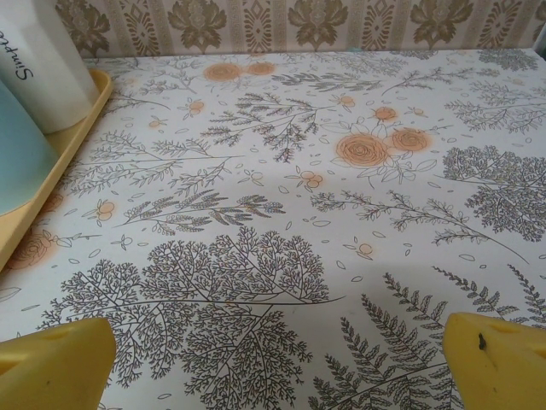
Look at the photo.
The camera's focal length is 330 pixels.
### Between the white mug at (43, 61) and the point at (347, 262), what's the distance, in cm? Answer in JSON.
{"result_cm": 26.6}

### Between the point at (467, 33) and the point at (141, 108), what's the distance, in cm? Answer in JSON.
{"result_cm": 38.5}

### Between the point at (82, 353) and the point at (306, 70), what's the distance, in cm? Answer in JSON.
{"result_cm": 33.1}

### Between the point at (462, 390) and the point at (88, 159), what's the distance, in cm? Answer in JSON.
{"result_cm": 28.0}

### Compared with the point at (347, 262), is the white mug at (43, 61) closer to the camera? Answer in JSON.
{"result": false}

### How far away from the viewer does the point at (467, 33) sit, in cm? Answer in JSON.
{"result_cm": 39.7}

